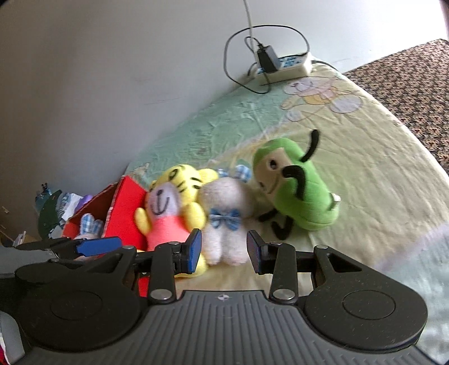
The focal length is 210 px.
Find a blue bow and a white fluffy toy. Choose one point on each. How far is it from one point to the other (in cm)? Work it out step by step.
Blue bow: at (233, 221), depth ≈ 25.7 cm
White fluffy toy: at (228, 200), depth ≈ 25.9 cm
Difference across the image ≈ 2.6 cm
Depth difference = 25.9 − 25.7 = 0.2 cm
Distance = √(difference across the image² + depth difference²) = √(2.6² + 0.2²) = 2.6 cm
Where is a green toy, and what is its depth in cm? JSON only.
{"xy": [289, 179], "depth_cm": 21.3}
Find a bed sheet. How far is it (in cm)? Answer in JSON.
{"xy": [392, 186], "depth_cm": 19.2}
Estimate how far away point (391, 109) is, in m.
0.380
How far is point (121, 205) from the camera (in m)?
0.295
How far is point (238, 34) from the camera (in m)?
0.497
